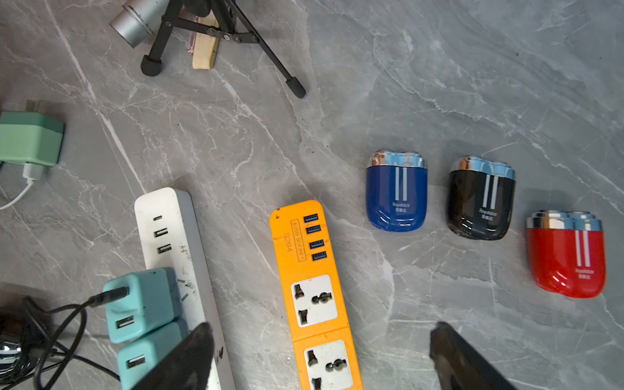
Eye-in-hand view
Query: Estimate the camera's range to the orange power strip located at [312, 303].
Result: 21.1 centimeters
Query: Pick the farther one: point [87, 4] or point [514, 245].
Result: point [87, 4]
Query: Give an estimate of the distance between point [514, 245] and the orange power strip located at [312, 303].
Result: 20.3 centimeters
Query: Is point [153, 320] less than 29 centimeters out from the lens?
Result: yes
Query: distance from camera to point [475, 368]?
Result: 6.9 centimeters
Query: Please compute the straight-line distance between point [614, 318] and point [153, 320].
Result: 39.9 centimeters
